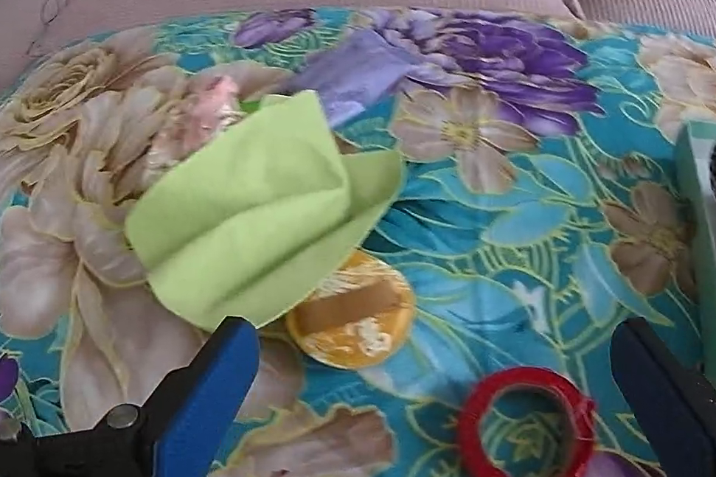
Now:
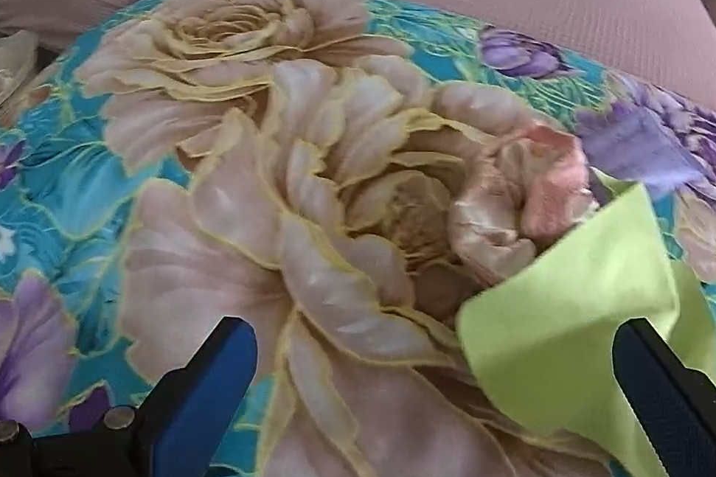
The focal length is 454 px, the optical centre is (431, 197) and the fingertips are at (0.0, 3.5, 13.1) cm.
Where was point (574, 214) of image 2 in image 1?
[211, 132]
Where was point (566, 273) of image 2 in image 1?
[203, 178]
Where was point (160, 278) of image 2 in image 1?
[13, 268]
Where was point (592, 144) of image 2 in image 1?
[300, 77]
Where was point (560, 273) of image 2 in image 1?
[197, 179]
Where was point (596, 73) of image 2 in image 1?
[342, 17]
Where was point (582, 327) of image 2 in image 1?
[233, 220]
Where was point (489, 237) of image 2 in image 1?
[159, 169]
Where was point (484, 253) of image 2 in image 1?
[152, 181]
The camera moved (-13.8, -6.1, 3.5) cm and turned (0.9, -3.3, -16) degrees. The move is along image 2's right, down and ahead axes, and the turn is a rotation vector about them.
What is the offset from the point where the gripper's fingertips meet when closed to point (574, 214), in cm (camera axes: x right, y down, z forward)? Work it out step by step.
In image 1: (211, 132)
Lens distortion: too large to triangulate
Depth: about 17.1 cm
Right of the camera: about 5.6 cm
Down from the camera: about 0.6 cm
Offset = (right, down, depth) - fingertips = (5.6, 0.6, 17.1) - (0.0, 3.5, 13.1) = (5.6, -2.9, 4.0) cm
Between the fingers? no
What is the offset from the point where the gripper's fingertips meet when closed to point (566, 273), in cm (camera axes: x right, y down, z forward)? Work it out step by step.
In image 1: (203, 178)
Lens distortion: too large to triangulate
Depth: about 16.1 cm
Right of the camera: about 5.0 cm
Down from the camera: about 2.8 cm
Offset = (right, down, depth) - fingertips = (5.0, 2.8, 16.1) - (0.0, 3.5, 13.1) = (5.0, -0.7, 3.0) cm
Between the fingers? no
